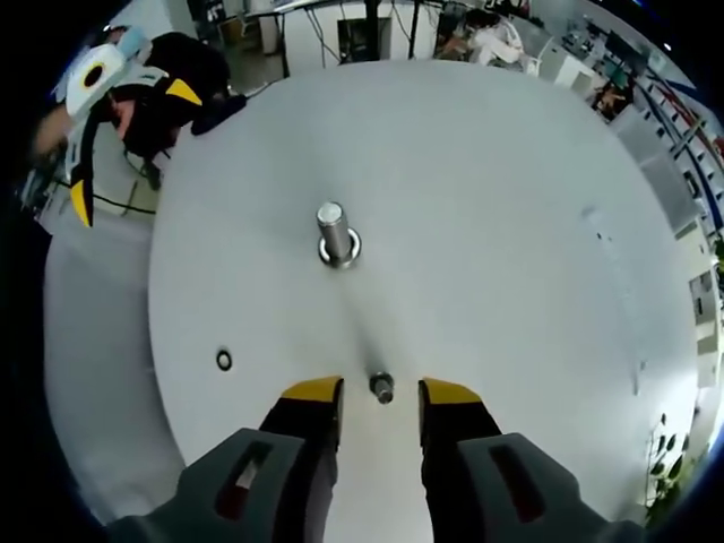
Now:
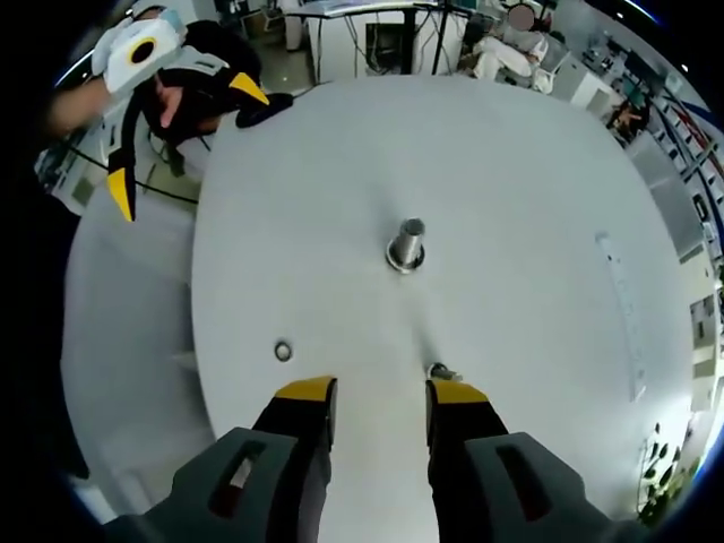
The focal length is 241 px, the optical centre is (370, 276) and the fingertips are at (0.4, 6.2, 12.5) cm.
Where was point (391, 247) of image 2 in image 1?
[325, 241]
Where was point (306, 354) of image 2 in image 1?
[246, 363]
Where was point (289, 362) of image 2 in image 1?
[230, 371]
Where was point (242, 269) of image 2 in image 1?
[189, 276]
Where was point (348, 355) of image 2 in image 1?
[289, 362]
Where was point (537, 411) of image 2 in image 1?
[529, 408]
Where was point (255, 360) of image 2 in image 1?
[201, 371]
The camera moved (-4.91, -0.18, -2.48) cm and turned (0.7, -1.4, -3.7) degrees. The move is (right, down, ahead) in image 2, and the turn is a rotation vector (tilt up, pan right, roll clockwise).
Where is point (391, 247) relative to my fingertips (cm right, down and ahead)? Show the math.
Same point in image 1: (325, 241)
Lens distortion: small
Corrected for the turn = (325, 241) rotated by (-0.7, 1.4, 3.7) degrees = (333, 242)
Shift in x = 333 - 391 = -58 px
Pixels from centre = 333 - 370 = -37 px
Depth = (focal length * move right - pixels from centre * move ahead) / shift = (241 * (-4.91) - (-37) * (-2.48)) / (-58) = (-1183.31 - 91.76) / (-58) = -1275.07 / (-58) = 22.0 cm
Right of the camera = (x - centre x) * depth / focal length = (391 - 370) * 22.0 / 241 = 1.9 cm
Down from the camera = (y - centre y) * depth / focal length = (247 - 276) * 22.0 / 241 = -2.6 cm
Offset = (right, down, depth) - fingertips = (1.9, -2.6, 22.0) - (0.4, 6.2, 12.5) = (1.5, -8.8, 9.5) cm
Between the fingers? no
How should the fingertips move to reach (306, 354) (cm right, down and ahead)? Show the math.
Same point in image 1: (246, 363)
Lens distortion: too large to triangulate
Estimated depth ~ 20.2 cm
Right of the camera ~ -5.7 cm
Down from the camera ~ 7.0 cm
Offset = (right, down, depth) - fingertips = (-5.7, 7.0, 20.2) - (0.4, 6.2, 12.5) = (-6.1, 0.8, 7.7) cm
Between the fingers? no
